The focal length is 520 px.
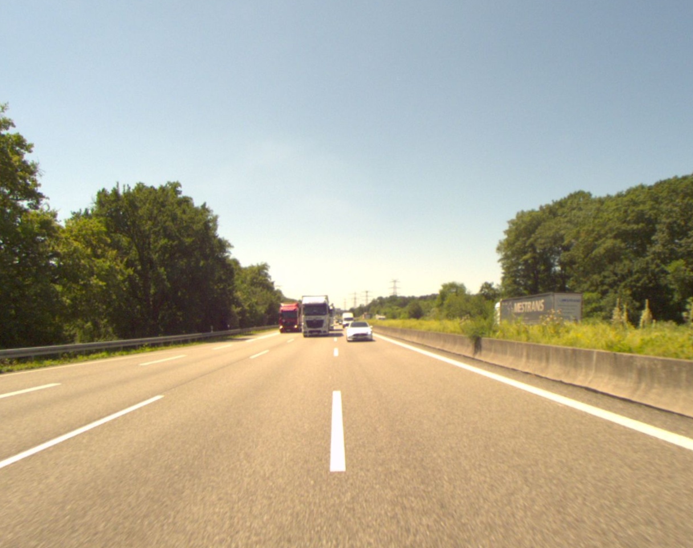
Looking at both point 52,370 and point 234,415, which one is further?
point 52,370

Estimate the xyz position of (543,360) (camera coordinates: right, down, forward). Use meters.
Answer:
(4.78, 2.13, 12.46)

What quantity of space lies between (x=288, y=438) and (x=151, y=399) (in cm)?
533

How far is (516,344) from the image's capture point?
48.0 feet

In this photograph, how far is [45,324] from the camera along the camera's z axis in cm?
3032

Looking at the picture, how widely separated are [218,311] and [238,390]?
58.8 m

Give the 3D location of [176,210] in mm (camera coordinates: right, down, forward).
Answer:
(-16824, -5985, 51862)

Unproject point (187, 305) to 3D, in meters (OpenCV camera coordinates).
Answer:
(-15.44, 3.20, 50.06)

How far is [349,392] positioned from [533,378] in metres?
4.63

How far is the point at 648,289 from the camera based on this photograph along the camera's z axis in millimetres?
75988

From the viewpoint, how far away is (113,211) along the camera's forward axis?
152ft

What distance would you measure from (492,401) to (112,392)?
9164 millimetres

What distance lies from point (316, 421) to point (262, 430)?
969mm

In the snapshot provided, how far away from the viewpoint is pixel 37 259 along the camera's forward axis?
27773 millimetres

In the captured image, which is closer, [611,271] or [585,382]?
[585,382]

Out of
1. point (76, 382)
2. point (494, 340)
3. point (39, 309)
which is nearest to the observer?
point (76, 382)

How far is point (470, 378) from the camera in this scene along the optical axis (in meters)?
13.4

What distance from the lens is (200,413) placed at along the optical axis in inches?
368

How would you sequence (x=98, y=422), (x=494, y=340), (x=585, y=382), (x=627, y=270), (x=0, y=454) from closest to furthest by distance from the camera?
(x=0, y=454) < (x=98, y=422) < (x=585, y=382) < (x=494, y=340) < (x=627, y=270)

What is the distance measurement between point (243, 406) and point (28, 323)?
79.0 feet

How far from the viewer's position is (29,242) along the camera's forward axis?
2848cm

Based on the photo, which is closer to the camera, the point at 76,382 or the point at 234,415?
the point at 234,415

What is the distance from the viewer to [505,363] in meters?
15.1
